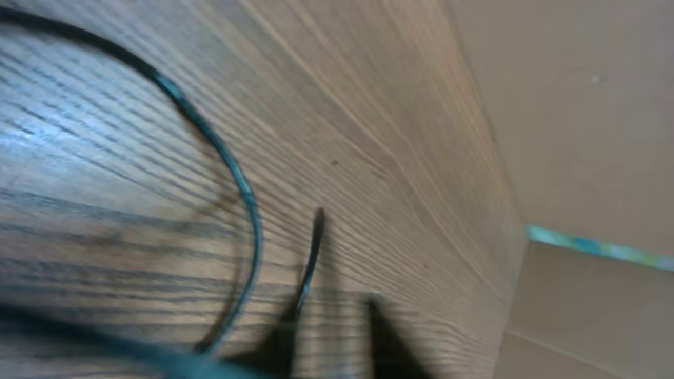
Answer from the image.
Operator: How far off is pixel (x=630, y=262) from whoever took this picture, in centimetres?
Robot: about 68.5 cm
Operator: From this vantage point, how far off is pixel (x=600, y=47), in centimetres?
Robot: about 28.8 cm
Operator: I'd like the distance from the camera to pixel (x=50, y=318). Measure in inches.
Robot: about 4.7 in
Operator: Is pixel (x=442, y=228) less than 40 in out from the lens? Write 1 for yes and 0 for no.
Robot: 1
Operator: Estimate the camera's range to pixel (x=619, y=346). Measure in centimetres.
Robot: about 63.8 cm
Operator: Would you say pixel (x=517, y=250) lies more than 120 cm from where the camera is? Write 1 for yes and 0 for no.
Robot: 0
